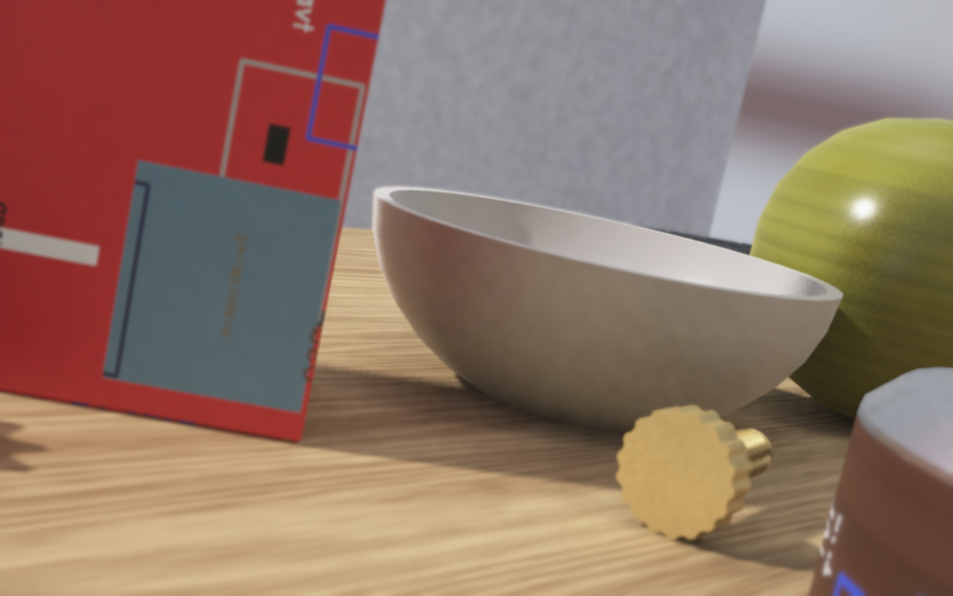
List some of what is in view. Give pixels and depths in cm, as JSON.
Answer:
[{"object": "bolt", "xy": [689, 470], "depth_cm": 18.4}]

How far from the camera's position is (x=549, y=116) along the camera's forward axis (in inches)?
182.15

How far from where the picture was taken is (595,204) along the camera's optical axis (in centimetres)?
492.7

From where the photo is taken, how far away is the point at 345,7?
0.18 m

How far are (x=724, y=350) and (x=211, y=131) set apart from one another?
95 millimetres

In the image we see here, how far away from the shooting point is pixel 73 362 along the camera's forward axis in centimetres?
18.7

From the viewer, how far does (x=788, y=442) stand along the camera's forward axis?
0.865ft

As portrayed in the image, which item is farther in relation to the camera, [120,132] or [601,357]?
[601,357]

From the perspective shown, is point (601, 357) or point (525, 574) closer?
point (525, 574)

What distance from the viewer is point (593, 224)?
0.30 meters

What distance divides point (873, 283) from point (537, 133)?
4.38 metres

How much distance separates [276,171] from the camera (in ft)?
0.61

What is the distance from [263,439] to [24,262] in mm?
44

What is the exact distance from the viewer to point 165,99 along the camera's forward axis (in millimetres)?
181

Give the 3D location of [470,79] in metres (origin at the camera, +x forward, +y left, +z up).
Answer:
(4.320, 0.022, 0.747)

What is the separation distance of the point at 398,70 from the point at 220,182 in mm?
3989

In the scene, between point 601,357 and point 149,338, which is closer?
point 149,338

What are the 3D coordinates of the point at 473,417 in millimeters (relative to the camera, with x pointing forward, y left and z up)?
(231, 1, -22)
